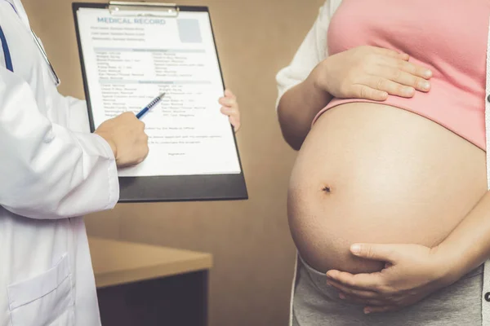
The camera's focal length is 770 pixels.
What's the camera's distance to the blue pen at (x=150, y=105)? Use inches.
49.8 inches.
